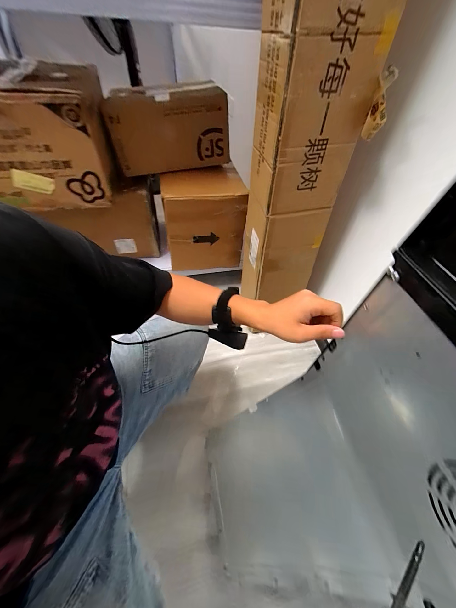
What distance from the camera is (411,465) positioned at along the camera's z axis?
0.618 meters

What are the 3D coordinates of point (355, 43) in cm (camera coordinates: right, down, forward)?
(22.5, -45.8, 41.7)

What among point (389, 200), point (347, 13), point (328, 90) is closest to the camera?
point (347, 13)

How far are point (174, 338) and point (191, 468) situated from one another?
0.449 m

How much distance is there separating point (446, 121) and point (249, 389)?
0.934m

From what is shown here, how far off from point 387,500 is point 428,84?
3.303ft

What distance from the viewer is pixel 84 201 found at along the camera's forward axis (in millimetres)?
759

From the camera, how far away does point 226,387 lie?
0.876 m

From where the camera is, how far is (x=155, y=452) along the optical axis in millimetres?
748

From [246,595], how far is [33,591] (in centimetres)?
52.5

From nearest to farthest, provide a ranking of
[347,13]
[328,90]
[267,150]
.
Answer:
[347,13]
[328,90]
[267,150]

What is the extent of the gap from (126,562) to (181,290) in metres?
0.445

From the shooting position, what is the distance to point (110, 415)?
1.173ft

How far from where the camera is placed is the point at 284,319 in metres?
0.338

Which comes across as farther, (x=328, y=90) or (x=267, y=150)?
(x=267, y=150)

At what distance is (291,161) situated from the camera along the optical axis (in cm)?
52.8

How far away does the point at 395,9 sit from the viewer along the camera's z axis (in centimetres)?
38.1

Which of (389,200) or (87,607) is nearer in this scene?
(87,607)

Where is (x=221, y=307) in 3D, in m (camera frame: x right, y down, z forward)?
(-0.011, 0.006, 0.391)

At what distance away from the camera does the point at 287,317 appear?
0.337 m

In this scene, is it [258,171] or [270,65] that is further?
[258,171]

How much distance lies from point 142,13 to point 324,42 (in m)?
0.397

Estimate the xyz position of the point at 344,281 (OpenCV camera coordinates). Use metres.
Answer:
(0.491, -0.092, 0.993)
